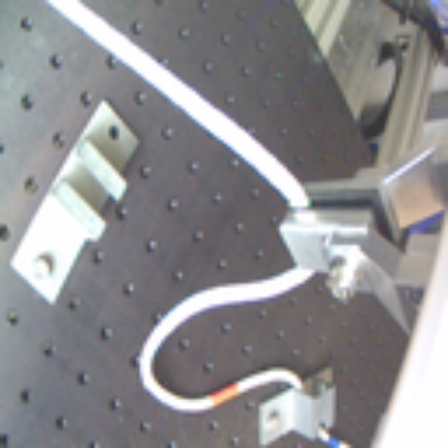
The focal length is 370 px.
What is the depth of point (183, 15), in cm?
24.1
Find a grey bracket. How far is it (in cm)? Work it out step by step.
Position in the image: (64, 208)
Edge pixels: (51, 186), (99, 215)
Size in the image = sqrt((99 - 51)^2 + (215 - 186)^2) = 56 px
True size: about 2.6 cm
Distance from the camera = focal length * true size / size in the image = 370 * 2.6 / 56 = 17.2 cm
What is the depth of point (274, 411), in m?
0.292
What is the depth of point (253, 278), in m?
0.278
